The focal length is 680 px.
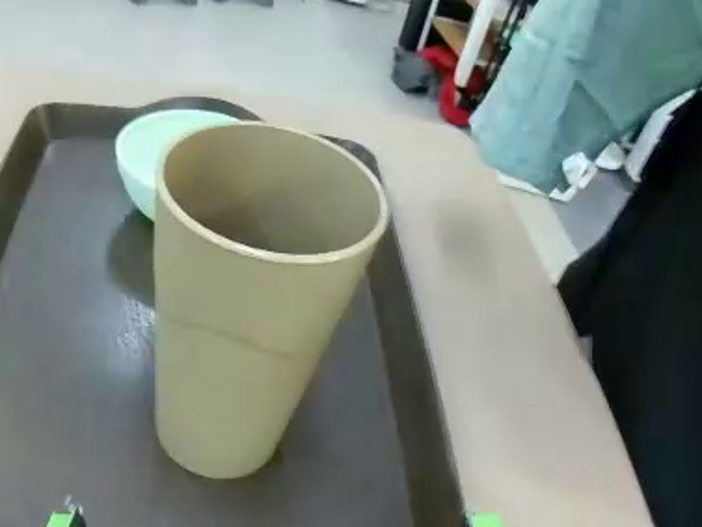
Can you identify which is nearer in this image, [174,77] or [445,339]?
[445,339]

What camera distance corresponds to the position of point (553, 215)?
2533 mm

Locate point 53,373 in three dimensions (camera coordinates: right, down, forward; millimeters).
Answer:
(-165, 59, 346)

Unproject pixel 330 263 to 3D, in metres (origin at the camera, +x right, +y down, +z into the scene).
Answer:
(-0.007, 0.000, 0.224)

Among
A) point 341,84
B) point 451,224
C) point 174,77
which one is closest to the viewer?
point 451,224

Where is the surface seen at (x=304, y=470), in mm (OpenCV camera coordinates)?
(-24, 109, 345)

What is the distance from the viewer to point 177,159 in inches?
10.05

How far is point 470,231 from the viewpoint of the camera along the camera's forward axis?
569mm

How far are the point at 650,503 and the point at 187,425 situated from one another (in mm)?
321

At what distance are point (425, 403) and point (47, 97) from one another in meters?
0.440

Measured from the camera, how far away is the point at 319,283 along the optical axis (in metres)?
0.230

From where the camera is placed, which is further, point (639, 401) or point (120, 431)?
point (639, 401)

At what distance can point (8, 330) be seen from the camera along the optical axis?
0.358m

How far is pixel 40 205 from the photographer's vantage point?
0.448 m

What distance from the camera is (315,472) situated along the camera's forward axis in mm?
345

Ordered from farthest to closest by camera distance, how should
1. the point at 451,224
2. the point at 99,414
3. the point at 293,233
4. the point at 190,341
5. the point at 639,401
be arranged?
the point at 451,224 → the point at 639,401 → the point at 99,414 → the point at 293,233 → the point at 190,341

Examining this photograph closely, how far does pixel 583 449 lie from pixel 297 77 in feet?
8.461

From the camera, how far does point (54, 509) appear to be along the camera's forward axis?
0.286m

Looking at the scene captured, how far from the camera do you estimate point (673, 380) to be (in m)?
0.406

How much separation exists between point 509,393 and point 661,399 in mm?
106

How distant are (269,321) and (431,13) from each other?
10.453 feet

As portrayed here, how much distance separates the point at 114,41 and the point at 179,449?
8.964ft

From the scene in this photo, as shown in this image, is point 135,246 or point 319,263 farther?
point 135,246
